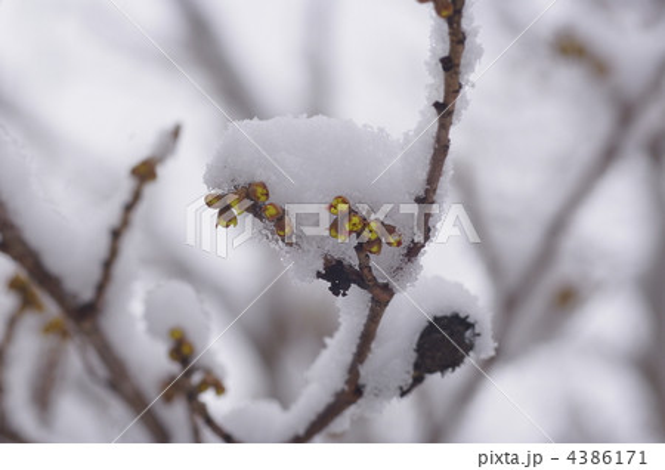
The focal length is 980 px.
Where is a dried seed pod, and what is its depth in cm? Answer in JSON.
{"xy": [442, 346], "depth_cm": 20.5}
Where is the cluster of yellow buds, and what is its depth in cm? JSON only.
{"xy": [244, 204], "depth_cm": 18.3}
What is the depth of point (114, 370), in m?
0.237
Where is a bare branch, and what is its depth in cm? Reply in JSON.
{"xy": [129, 210], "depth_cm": 22.5}
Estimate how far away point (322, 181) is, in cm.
19.0
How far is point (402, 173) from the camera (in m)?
0.190
